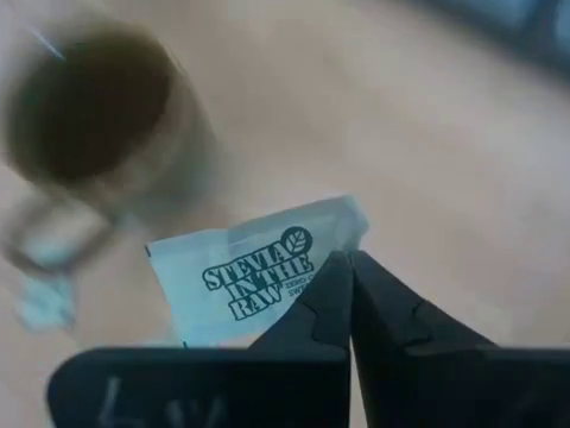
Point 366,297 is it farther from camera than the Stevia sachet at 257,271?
Nope.
